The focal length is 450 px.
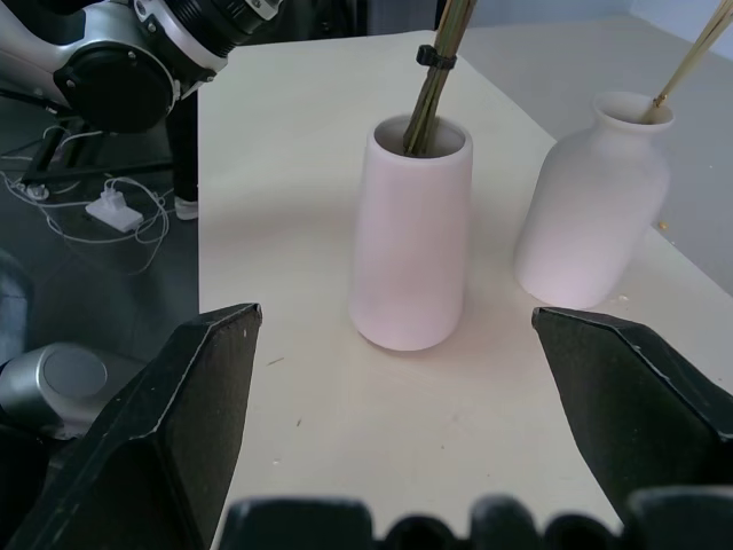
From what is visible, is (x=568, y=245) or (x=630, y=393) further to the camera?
(x=568, y=245)

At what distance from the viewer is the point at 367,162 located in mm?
238

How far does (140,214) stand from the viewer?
59.16 inches

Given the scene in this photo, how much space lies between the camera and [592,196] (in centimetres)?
27.2

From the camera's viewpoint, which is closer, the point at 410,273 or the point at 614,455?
the point at 614,455

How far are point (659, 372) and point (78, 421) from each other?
0.434 metres

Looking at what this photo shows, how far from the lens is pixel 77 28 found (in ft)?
0.886

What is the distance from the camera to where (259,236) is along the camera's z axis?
1.289ft

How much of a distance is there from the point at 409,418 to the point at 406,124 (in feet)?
0.565

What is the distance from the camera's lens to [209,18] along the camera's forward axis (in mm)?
280

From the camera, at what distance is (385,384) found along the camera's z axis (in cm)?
28.9

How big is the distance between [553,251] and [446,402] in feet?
0.409

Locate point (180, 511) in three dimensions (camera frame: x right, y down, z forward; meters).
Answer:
(-0.025, 0.033, 0.062)

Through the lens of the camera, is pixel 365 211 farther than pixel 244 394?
Yes

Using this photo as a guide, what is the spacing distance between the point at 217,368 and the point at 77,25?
296 millimetres

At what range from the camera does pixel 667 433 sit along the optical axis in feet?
0.209

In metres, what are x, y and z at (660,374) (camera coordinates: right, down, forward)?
(0.044, 0.015, 0.066)
